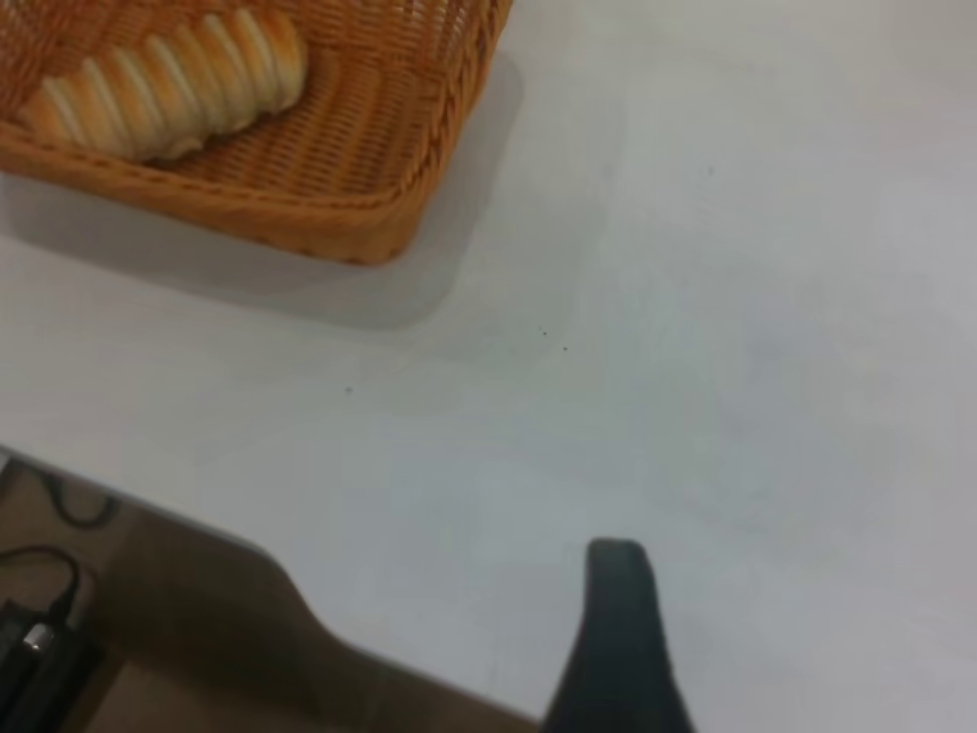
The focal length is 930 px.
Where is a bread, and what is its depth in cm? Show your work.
Location: (168, 90)
Edge pixels: (145, 36), (186, 153)
Span in the image = √((186 - 145)² + (153 - 36)²) = 124 px
Real span ≈ 6.1 cm
Depth = focal length × real span / span in the image = 930 × 6.1 / 124 = 45.8 cm
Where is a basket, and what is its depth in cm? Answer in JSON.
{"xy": [383, 167], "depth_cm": 50.4}
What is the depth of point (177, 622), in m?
1.261
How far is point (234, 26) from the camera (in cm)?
48.3
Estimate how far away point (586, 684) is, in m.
0.089
